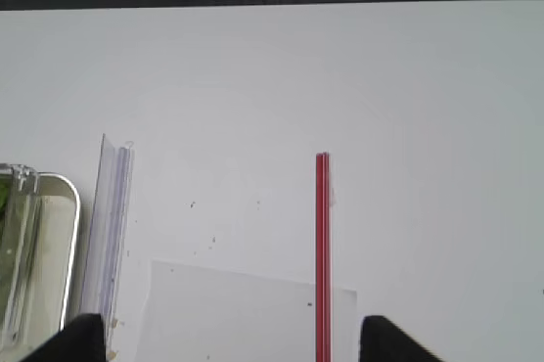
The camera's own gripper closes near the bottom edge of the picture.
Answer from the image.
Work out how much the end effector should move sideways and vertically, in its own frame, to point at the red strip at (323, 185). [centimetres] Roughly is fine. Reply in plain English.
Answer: Move 7 cm right and 4 cm down.
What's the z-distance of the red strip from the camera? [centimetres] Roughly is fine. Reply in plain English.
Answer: Approximately 37 cm.
